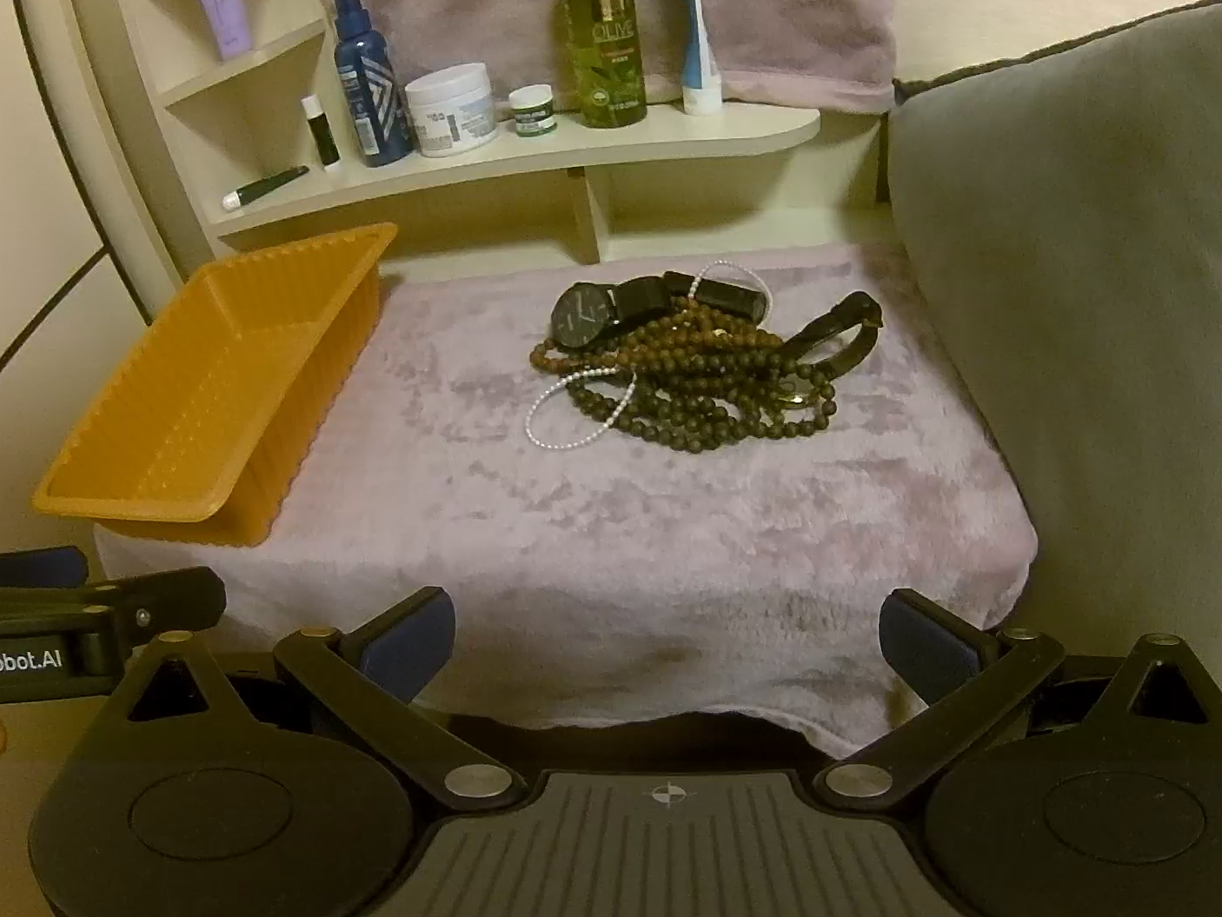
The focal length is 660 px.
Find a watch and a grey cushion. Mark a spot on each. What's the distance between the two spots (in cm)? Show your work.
Watch: at (589, 313), depth ≈ 39.6 cm
Grey cushion: at (1130, 215), depth ≈ 21.7 cm
Gap across the image ≈ 24.8 cm
Depth gap = 39.6 - 21.7 = 17.9 cm
Straight-line distance = √(gap across the image² + depth gap²) = √(24.8² + 17.9²) = 30.6 cm
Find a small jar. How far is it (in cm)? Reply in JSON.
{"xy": [531, 105], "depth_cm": 42.4}
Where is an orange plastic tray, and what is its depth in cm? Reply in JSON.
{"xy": [198, 435], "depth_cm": 40.0}
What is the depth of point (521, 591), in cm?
30.4
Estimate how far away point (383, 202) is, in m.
0.523
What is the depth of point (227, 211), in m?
0.459
